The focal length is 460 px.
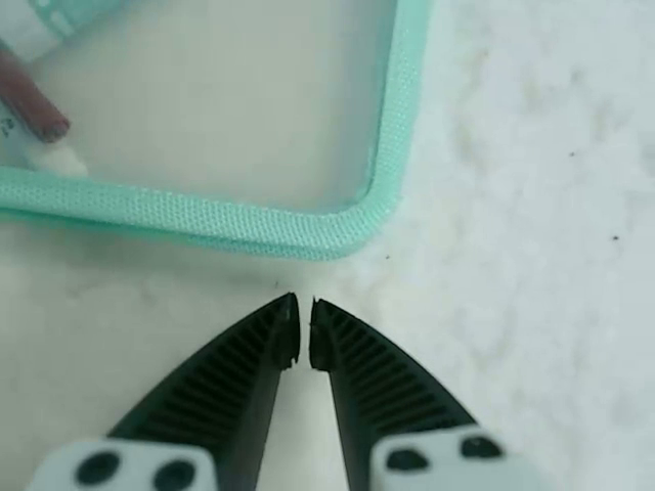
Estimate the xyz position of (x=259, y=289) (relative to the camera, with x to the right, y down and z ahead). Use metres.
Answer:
(-0.028, 0.016, 0.162)

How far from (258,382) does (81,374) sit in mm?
85

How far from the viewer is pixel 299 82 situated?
0.556 feet

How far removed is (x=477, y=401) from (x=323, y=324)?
0.246 ft

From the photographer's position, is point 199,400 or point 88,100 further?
point 88,100

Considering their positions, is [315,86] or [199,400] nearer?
[199,400]

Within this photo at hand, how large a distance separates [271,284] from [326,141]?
0.182 feet

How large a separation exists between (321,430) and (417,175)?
0.321 ft

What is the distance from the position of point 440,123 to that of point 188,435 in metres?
0.141

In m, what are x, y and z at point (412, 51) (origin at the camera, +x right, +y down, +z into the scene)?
(0.026, -0.067, 0.159)

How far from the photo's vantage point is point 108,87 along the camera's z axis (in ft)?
0.539

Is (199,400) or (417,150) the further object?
(417,150)

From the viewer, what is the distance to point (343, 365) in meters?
0.109

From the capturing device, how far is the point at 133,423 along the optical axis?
0.282 feet

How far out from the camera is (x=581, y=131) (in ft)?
0.599

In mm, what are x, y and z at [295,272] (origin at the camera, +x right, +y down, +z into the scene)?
(-15, 10, 164)

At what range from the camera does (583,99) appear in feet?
0.604

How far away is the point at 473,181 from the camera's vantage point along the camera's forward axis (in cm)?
17.6

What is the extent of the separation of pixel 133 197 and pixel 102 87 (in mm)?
55

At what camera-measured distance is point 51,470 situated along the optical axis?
72 millimetres

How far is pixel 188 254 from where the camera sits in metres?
0.161
